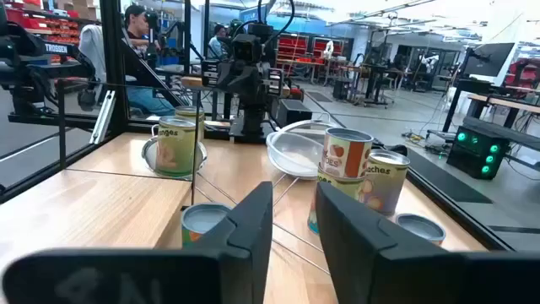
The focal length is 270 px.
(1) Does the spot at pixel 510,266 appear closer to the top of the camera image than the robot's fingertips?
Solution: No.
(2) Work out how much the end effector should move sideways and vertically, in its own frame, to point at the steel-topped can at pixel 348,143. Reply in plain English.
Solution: The in-plane displacement from the gripper axis to the steel-topped can at pixel 348,143 amounts to 8.9 cm to the right and 5.6 cm down.
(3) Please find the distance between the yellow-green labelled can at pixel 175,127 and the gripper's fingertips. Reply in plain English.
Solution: It's 38.3 cm.
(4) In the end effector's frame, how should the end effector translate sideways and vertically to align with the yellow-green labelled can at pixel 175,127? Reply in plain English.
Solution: Shift 16.7 cm to the left and 6.5 cm down.
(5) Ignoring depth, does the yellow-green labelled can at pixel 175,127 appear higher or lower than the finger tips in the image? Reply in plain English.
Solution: The yellow-green labelled can at pixel 175,127 is higher in the image.
